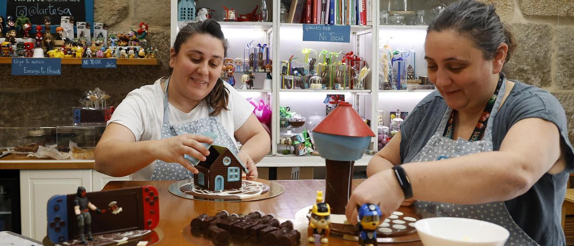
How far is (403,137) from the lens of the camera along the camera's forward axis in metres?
1.74

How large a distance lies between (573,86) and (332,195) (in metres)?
3.18

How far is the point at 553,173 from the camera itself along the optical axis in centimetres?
128

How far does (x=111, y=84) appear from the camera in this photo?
11.5ft

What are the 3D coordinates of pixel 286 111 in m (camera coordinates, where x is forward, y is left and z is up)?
(3.45, 0.00, 0.08)

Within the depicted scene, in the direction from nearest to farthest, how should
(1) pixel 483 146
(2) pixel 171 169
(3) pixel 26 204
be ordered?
1. (1) pixel 483 146
2. (2) pixel 171 169
3. (3) pixel 26 204

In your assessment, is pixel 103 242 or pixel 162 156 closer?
pixel 103 242

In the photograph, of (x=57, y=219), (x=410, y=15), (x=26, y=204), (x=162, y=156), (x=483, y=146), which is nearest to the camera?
(x=57, y=219)

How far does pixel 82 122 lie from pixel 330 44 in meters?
1.79

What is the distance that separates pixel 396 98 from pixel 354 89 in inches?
21.0

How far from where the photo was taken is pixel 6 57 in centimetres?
314

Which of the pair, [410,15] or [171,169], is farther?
[410,15]

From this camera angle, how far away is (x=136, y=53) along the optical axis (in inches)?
130

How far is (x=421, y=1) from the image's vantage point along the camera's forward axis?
375 centimetres

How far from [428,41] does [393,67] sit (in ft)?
7.19

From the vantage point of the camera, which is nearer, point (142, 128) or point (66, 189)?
point (142, 128)

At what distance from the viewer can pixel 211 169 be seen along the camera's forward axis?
1.64 m

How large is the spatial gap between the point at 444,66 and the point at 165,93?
125cm

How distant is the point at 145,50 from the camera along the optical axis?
11.0 ft

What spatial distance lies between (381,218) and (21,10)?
10.5 ft

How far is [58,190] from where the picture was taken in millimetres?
2898

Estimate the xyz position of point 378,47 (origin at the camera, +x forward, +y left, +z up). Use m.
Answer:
(3.35, -0.62, 0.51)

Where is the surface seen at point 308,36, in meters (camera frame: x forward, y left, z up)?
(3.24, -0.14, 0.57)
